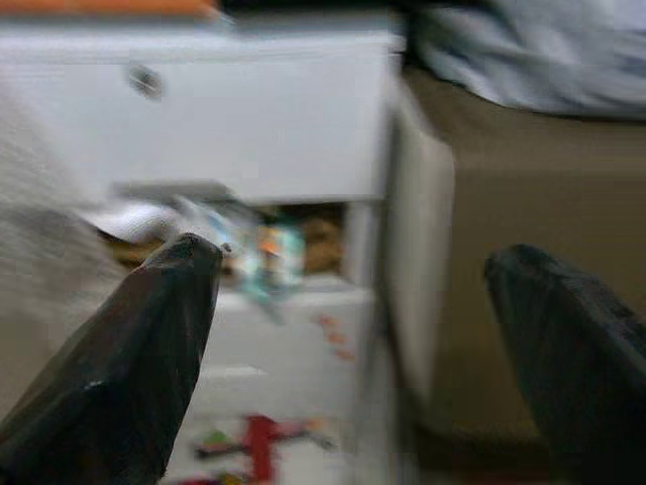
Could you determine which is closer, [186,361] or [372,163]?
[186,361]

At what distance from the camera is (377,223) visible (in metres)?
0.454

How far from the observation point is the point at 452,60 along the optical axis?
1.176 feet

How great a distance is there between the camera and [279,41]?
0.321 meters

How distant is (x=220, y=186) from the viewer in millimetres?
397

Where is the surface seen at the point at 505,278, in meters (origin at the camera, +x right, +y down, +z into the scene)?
(0.041, 0.009, 0.092)

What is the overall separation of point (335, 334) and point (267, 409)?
0.224 m

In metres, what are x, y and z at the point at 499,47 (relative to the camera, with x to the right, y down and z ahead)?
(0.145, -0.156, 0.334)

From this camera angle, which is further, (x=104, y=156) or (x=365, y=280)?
(x=365, y=280)

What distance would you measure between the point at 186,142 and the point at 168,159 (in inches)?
0.98

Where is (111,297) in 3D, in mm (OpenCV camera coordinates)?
(-36, 10, 69)

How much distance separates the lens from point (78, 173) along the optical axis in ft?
1.224

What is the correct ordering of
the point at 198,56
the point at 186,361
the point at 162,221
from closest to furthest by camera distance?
1. the point at 186,361
2. the point at 198,56
3. the point at 162,221

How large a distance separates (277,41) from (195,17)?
0.063 m

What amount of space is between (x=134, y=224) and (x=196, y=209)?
2.49 inches

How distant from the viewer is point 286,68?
1.094ft

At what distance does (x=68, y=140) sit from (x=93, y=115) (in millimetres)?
35

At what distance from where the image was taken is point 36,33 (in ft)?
1.000

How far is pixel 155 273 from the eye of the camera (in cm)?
7.4

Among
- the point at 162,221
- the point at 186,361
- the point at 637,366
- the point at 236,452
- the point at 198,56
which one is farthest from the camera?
the point at 236,452

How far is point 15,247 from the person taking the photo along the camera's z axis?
367 mm

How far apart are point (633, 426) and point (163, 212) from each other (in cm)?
42.0

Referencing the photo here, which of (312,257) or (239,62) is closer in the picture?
(239,62)
